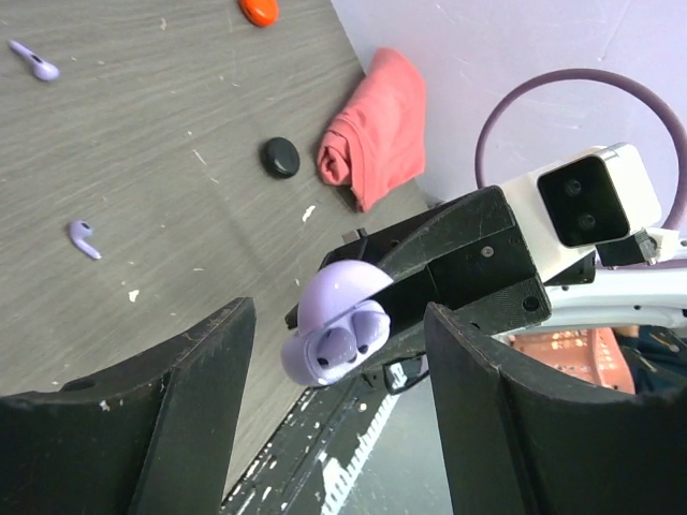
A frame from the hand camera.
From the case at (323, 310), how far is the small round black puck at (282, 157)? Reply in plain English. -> A straight line from the case at (323, 310) to the small round black puck at (282, 157) would be 0.364 metres long.
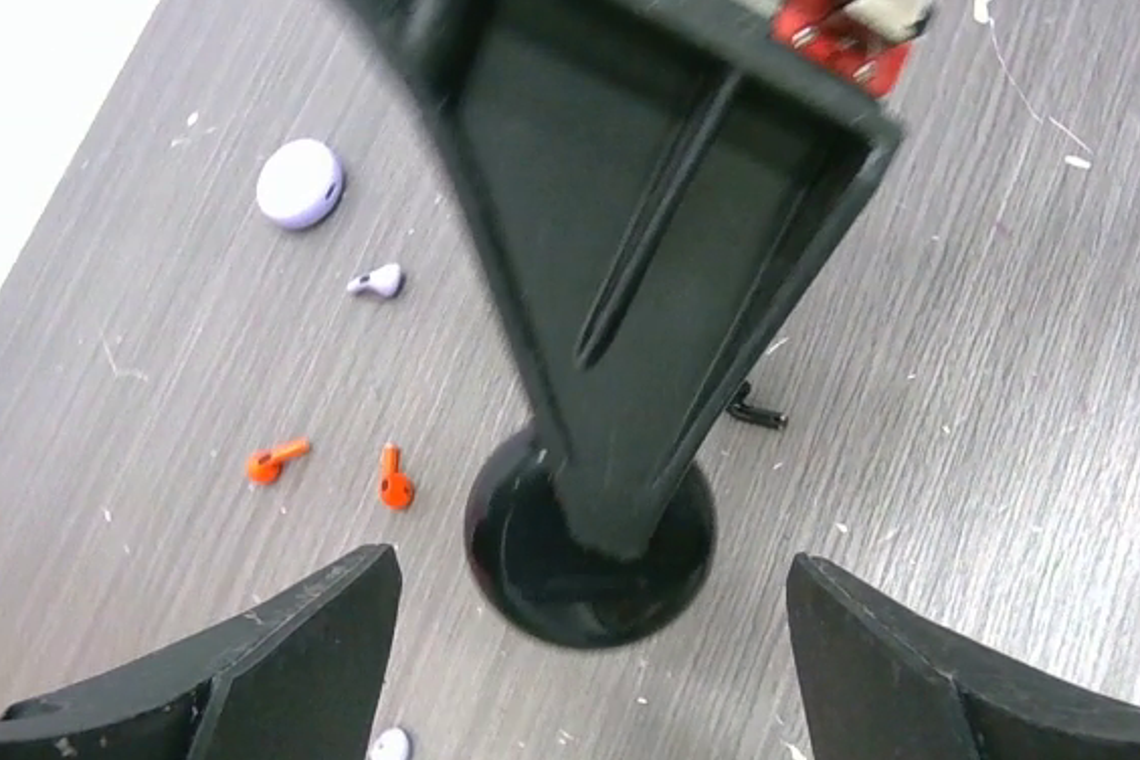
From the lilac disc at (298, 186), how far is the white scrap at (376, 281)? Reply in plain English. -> A straight line from the lilac disc at (298, 186) to the white scrap at (376, 281) would be 0.083 metres long.
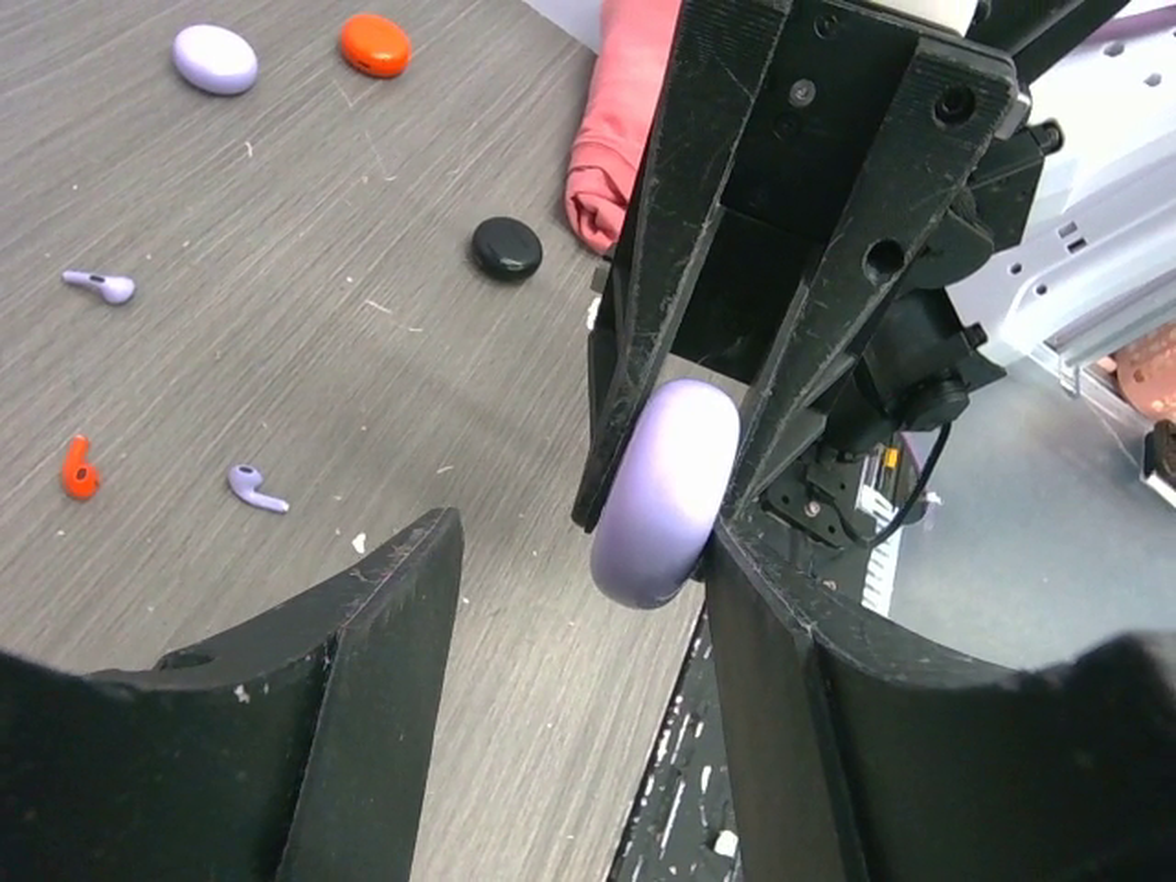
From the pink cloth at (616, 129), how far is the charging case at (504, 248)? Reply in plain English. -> A straight line from the pink cloth at (616, 129) to the charging case at (504, 248) would be 0.153 metres long.
